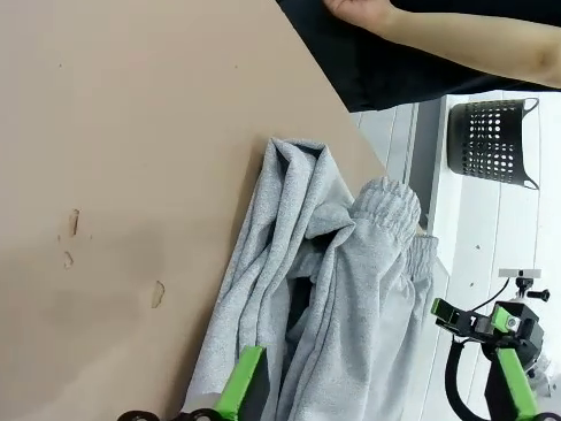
i need the depth for the pants near (336,324) Answer: 24.7 centimetres
Okay, pixel (546,122) versus pixel (313,160): which one's closer to the camera? Answer: pixel (313,160)
How far is pixel (342,144) from where the picture was taken? Answer: 35.4 centimetres
